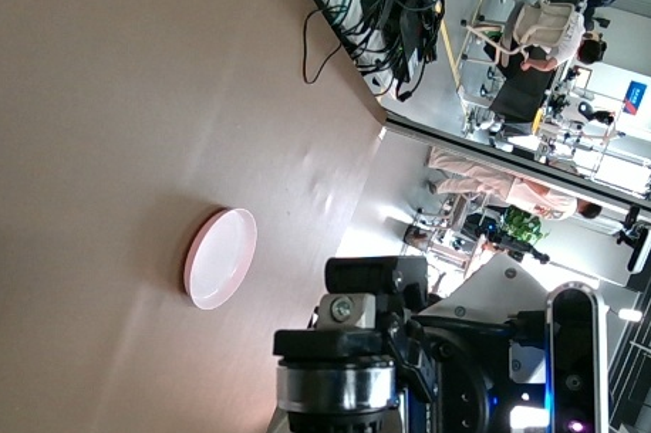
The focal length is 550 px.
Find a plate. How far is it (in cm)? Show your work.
Location: (221, 254)
Opposite edges: (196, 304), (244, 209)
Size in the image = sqrt((244 - 196)^2 + (304 - 209)^2) = 106 px
Real size ≈ 17.1 cm
Distance = focal length * real size / size in the image = 550 * 17.1 / 106 = 88.7 cm
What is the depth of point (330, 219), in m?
1.294
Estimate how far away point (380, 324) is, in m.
0.199
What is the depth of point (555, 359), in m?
0.231
